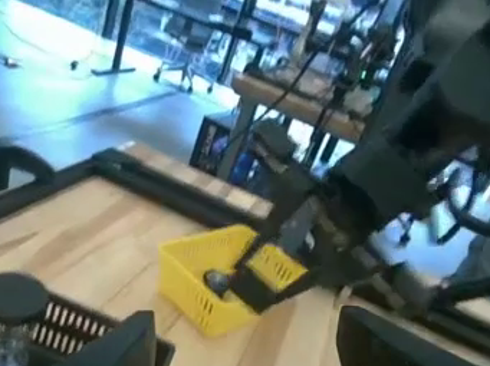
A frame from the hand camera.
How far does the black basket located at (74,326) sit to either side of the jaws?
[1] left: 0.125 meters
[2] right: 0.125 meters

[1] left: 0.125 meters

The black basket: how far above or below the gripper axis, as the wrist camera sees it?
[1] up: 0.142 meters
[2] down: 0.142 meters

[2] down: 0.142 meters

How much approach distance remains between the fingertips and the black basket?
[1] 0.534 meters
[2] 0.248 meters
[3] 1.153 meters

[2] 0.248 meters

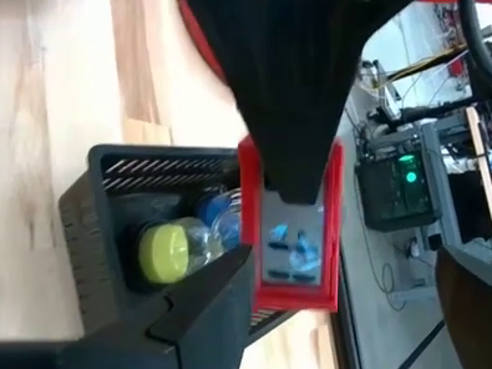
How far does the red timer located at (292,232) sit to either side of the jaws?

left: 0.016 meters

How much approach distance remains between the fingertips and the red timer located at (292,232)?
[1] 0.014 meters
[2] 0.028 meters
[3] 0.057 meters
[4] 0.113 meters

[2] 0.028 meters

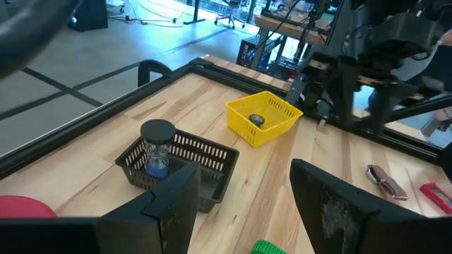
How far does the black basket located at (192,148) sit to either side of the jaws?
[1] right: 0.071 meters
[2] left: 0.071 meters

[2] left: 0.071 meters

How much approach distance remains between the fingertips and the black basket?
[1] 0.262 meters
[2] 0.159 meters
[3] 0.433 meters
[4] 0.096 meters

[1] 0.262 meters

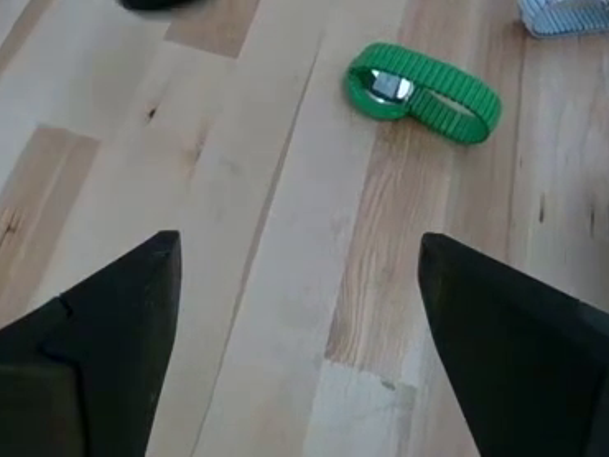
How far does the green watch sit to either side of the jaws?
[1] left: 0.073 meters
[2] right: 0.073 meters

[2] right: 0.073 meters

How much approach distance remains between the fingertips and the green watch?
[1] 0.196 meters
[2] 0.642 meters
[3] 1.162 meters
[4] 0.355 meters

[1] 0.196 meters

